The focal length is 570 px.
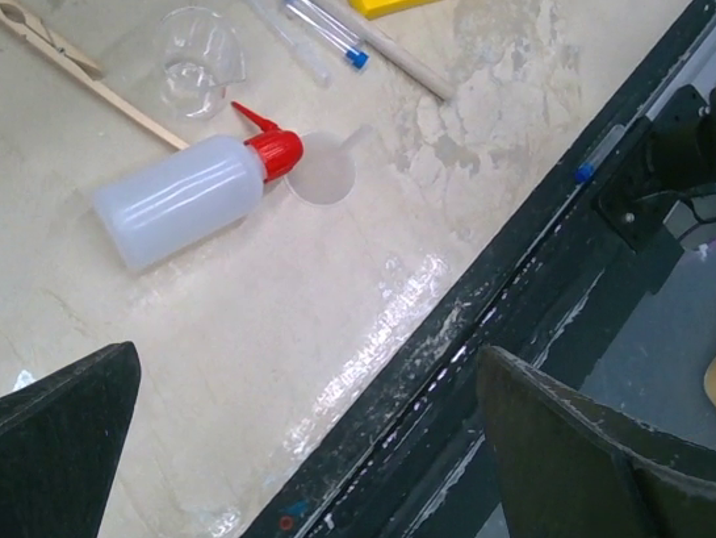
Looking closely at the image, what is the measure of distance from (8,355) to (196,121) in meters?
0.208

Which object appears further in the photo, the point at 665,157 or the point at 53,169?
the point at 665,157

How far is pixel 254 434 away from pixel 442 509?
164 millimetres

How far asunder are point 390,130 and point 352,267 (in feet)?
0.407

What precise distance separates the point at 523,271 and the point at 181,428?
1.045ft

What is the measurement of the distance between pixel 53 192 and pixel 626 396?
0.516 metres

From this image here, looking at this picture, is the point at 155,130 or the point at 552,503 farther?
the point at 155,130

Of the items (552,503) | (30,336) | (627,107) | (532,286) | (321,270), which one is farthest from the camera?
(627,107)

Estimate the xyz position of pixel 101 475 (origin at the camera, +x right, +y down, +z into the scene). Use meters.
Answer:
(-0.056, 0.045, 0.122)

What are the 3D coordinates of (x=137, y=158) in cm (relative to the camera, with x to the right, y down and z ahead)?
(-16.0, -8.0, 40.3)

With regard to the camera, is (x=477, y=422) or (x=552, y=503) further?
(x=477, y=422)

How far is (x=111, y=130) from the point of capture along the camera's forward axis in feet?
1.306

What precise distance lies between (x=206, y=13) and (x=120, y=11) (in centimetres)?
6.4

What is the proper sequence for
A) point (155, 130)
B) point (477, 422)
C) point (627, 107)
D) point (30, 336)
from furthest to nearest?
point (627, 107)
point (477, 422)
point (155, 130)
point (30, 336)

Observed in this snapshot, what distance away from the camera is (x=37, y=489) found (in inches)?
3.73

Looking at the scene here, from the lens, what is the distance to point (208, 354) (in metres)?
0.407

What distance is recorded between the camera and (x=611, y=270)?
1.799 ft

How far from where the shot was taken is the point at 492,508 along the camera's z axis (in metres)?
0.472

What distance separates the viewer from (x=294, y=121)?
0.453 metres

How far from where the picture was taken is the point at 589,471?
0.278 feet

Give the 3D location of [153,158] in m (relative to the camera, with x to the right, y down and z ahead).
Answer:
(-0.150, -0.081, 0.407)

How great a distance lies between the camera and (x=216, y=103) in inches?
16.90

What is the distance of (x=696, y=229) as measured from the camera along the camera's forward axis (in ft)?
1.926
